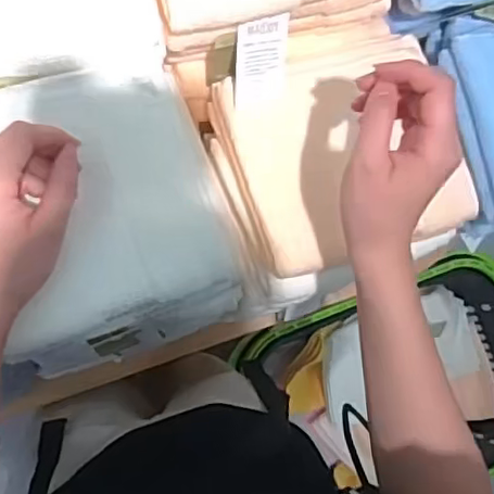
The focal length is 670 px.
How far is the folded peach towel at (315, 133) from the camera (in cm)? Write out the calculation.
Opposite edges: (246, 244), (466, 164)
Actual size: about 19.6 cm
Size in the image = sqrt((466 - 246)^2 + (244 - 164)^2) = 234 px
Distance = focal length * actual size / size in the image = 670 * 19.6 / 234 = 56.1 cm
